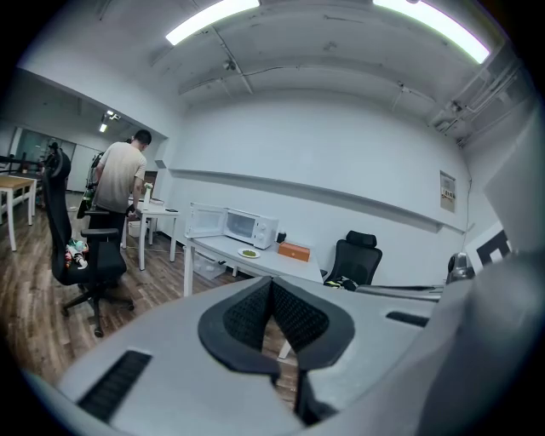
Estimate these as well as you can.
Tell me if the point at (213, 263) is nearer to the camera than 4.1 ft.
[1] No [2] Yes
1
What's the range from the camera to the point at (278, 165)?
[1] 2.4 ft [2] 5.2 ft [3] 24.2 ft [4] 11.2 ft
2
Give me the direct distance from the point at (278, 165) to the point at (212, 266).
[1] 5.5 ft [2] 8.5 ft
1
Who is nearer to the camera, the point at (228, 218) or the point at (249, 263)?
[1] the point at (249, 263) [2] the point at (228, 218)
1
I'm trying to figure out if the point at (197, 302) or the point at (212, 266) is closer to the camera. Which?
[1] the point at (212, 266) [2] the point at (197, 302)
2
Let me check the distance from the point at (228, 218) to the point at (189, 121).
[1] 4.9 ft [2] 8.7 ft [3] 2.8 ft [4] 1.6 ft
2
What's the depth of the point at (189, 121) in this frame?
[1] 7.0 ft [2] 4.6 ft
1
